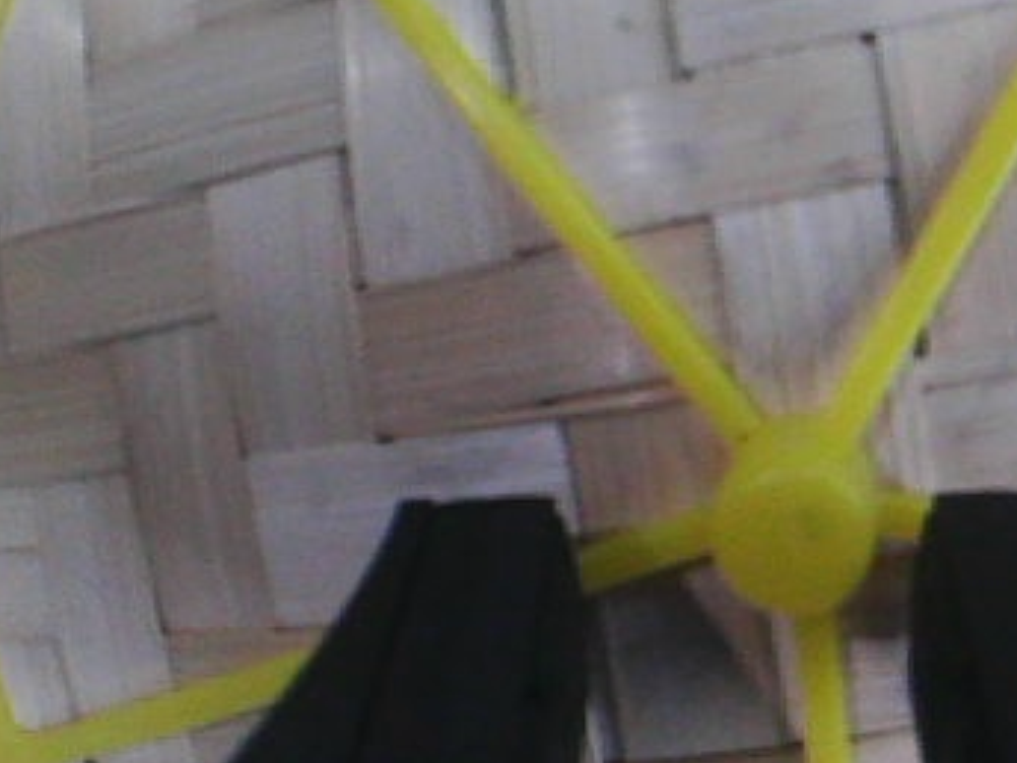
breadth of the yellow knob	1.4 centimetres.
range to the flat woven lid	13.4 centimetres.
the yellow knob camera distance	12.2 centimetres.
